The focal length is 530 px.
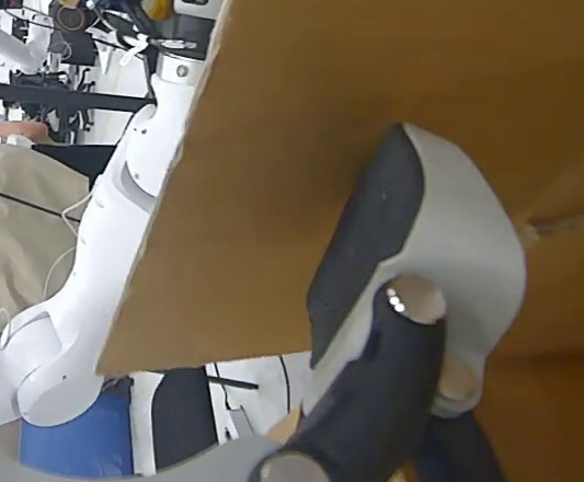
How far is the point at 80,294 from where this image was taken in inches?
21.12

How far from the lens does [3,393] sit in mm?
549

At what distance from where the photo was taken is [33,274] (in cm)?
73.9

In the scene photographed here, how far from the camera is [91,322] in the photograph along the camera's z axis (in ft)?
1.785

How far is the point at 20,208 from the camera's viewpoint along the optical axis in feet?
2.489

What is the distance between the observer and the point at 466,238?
0.088 meters

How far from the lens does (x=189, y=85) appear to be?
1.501ft

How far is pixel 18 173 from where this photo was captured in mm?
774

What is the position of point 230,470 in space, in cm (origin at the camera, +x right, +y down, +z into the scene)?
(-0.8, 2.7, 7.2)

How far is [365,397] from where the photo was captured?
80 mm
